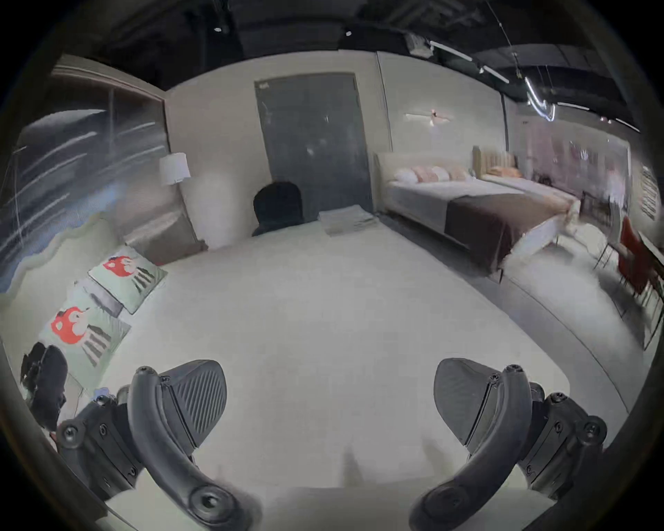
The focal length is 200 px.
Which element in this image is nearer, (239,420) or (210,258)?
(239,420)

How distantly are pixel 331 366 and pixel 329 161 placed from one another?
9.027ft

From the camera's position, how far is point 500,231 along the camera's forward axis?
1031mm

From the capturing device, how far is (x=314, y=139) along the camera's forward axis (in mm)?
2350

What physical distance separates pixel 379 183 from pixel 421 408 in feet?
9.742

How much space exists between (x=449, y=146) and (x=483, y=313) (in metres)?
3.710

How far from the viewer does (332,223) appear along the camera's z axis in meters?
1.137

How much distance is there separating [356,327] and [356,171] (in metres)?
2.743

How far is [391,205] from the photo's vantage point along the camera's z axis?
8.659 ft

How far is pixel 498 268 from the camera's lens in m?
1.181

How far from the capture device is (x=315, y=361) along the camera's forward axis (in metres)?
0.410

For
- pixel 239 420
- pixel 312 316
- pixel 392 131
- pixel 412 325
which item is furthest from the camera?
pixel 392 131

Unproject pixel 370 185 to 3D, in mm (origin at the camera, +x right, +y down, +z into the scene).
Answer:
(593, -1263, 2860)

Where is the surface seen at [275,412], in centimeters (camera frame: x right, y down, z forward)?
(-11.2, 28.9, 30.9)

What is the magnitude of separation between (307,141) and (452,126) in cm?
269.9

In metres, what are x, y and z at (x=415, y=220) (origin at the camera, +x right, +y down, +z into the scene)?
(0.976, -0.547, 2.141)

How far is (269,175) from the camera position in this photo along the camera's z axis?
7.933 ft

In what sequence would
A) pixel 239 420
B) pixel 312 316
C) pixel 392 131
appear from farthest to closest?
pixel 392 131 > pixel 312 316 > pixel 239 420

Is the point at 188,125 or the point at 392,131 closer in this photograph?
the point at 188,125

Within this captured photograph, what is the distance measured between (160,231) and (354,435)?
250.0cm

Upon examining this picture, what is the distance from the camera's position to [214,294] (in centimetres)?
71.3

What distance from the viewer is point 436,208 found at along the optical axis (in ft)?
5.642

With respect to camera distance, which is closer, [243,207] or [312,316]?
[312,316]
